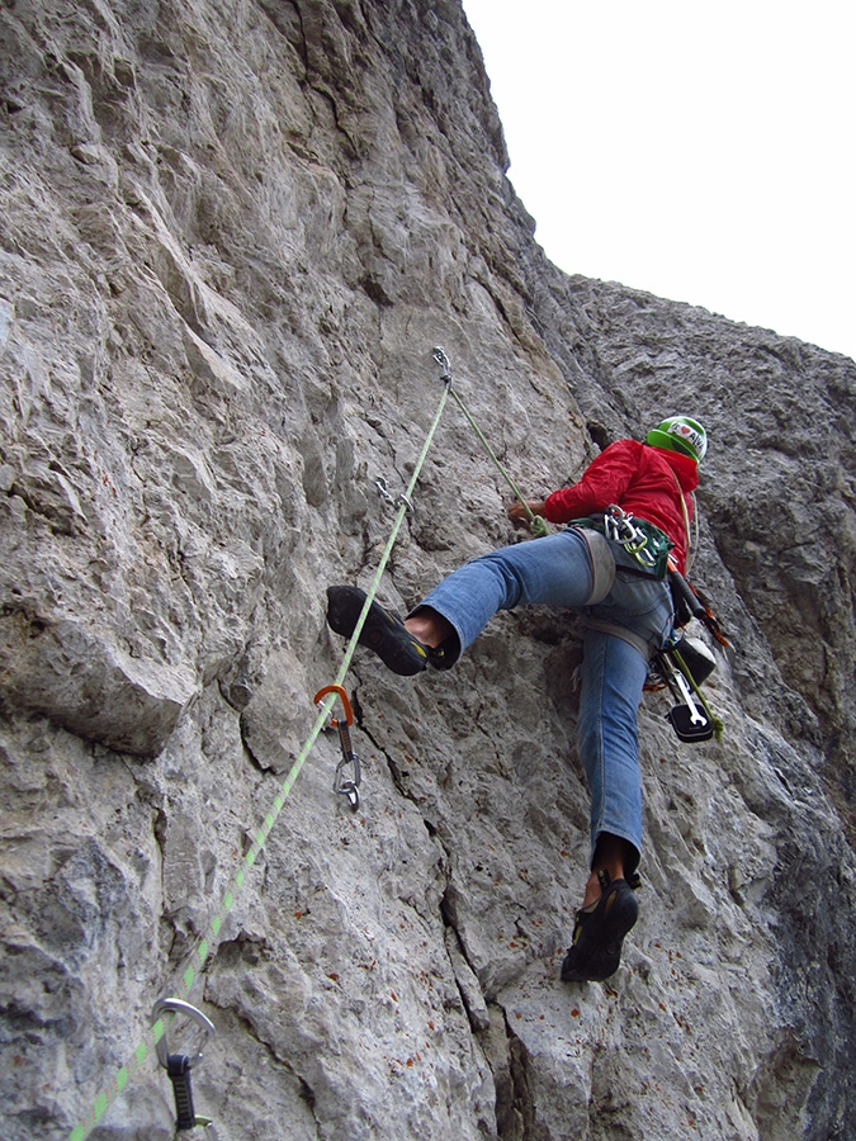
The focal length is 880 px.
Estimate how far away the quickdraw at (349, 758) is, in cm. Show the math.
Edges: (328, 684), (357, 811)
Real size ≈ 40.0 cm
Size in pixels = √((357 - 328)² + (811 - 684)²) = 130 px
Distance = focal length · real size / size in pixels = 880 · 40.0 / 130 = 270.8 cm
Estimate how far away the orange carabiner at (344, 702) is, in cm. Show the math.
Edges: (314, 696), (353, 722)
Real size ≈ 13.8 cm
Size in pixels = √((353 - 314)² + (722 - 696)²) = 47 px
Distance = focal length · real size / size in pixels = 880 · 13.8 / 47 = 258.4 cm
